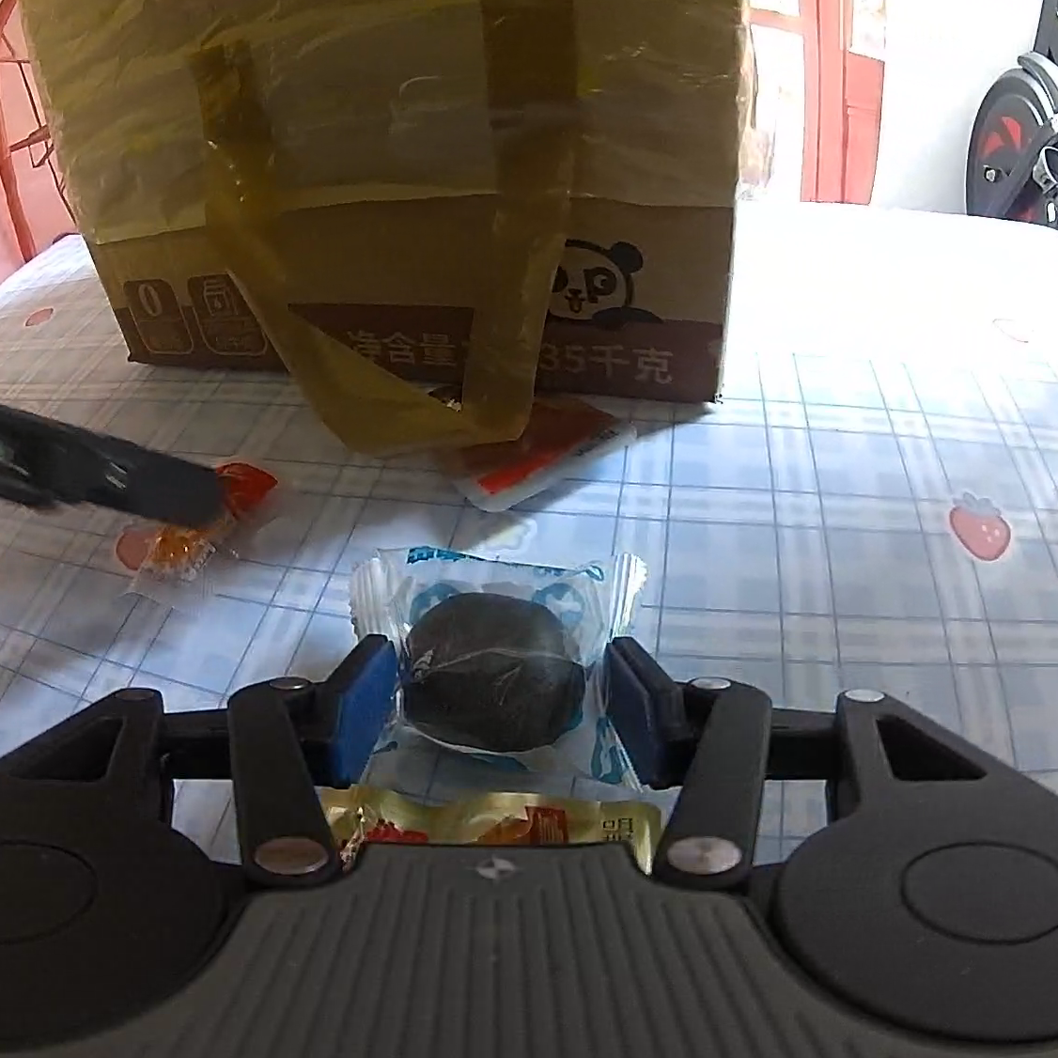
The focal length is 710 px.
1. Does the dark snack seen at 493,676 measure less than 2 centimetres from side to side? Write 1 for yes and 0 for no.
0
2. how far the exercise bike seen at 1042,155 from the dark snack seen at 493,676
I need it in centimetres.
98.0 centimetres
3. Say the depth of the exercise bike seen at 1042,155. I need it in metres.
0.623 metres
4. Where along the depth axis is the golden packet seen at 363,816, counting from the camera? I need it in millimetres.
135 millimetres
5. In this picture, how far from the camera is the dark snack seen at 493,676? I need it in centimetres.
12.9 centimetres
